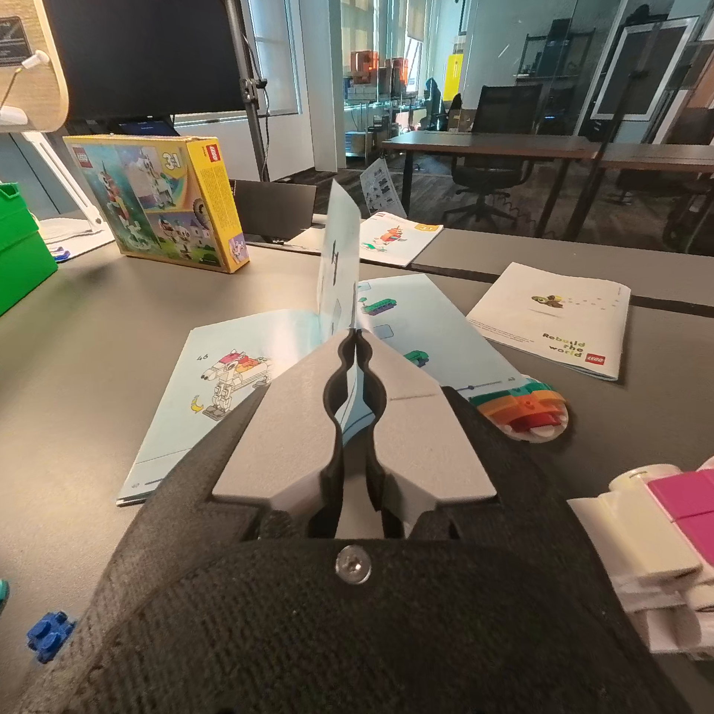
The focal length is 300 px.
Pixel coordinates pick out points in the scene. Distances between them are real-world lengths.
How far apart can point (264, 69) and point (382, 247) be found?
478.5cm

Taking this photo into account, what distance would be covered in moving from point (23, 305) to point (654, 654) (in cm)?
57.6

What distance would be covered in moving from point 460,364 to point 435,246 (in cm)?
26.7

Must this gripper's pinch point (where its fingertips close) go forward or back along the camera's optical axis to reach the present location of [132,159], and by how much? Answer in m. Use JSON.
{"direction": "forward", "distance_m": 0.181}

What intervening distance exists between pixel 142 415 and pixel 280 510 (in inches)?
8.20

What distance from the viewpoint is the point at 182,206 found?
34.9 cm

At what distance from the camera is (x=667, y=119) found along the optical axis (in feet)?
10.14

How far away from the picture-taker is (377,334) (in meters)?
0.27

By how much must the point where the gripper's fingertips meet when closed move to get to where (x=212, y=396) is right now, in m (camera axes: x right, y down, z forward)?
(-0.105, 0.043, 0.064)

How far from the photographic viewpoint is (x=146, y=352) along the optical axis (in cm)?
27.3

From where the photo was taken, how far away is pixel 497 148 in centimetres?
172.3

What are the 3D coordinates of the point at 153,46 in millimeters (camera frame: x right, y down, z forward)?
(-891, -1358, 1309)

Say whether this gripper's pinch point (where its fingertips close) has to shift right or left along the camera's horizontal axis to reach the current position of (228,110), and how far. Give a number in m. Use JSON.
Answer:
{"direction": "left", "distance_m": 0.721}

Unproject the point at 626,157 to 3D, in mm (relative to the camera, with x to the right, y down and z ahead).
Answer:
(1410, -1045, 1566)

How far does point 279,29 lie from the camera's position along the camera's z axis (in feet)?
12.16

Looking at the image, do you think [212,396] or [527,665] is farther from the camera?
[212,396]

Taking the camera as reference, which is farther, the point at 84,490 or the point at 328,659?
the point at 84,490

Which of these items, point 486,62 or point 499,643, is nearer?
point 499,643

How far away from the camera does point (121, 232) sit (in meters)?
0.41

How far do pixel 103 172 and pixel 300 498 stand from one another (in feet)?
1.59

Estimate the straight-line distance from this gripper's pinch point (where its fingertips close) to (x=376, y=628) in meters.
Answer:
0.12

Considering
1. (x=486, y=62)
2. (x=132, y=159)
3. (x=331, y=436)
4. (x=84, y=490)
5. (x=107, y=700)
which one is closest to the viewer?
(x=107, y=700)

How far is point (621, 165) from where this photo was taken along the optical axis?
4.918 feet

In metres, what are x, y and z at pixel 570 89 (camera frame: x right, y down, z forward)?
(3.061, -3.846, 4.300)

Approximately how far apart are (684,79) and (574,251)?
166.44 inches

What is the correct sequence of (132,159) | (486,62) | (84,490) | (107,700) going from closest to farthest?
(107,700) → (84,490) → (132,159) → (486,62)

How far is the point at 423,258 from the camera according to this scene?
1.363 ft
